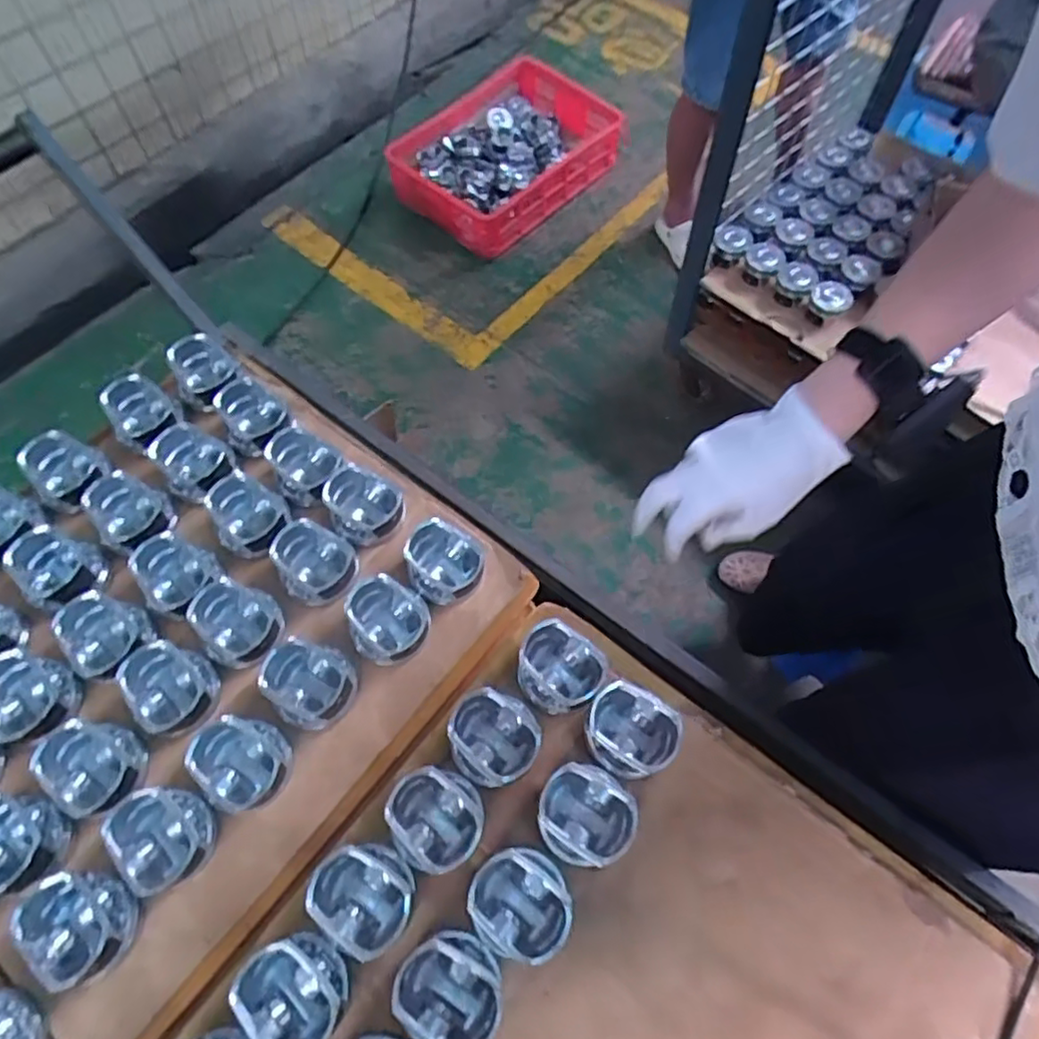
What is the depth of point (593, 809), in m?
0.516
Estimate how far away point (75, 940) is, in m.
0.488
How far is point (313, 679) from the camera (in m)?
0.570
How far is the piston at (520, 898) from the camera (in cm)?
50.8
